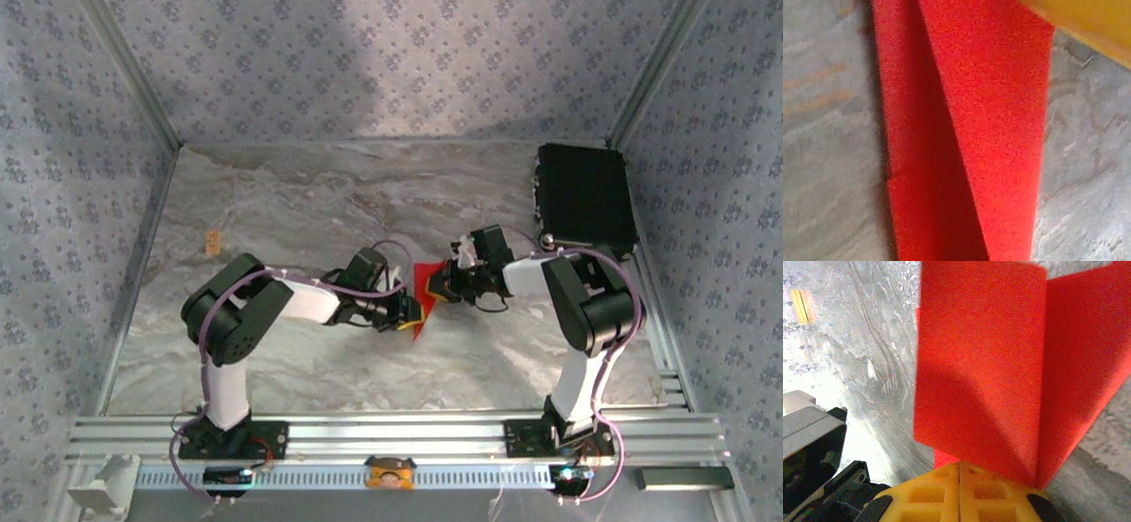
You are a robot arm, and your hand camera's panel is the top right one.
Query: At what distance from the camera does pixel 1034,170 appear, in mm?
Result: The depth is 89 mm.
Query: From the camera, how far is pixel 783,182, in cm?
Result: 5.7 cm from the camera.
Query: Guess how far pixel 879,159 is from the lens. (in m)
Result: About 0.067 m.
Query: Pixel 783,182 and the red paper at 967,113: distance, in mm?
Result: ~30 mm
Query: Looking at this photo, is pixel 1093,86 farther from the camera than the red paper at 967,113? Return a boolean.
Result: True
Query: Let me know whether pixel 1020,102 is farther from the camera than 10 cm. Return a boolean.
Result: False
